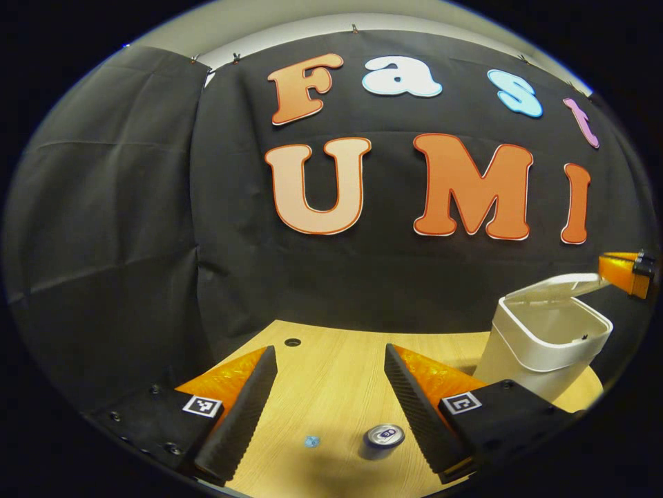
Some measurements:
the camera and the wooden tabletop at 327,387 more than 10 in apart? Yep
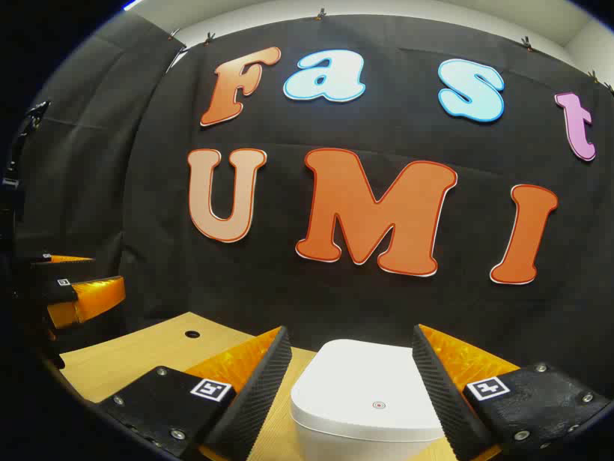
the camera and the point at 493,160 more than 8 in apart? Yep
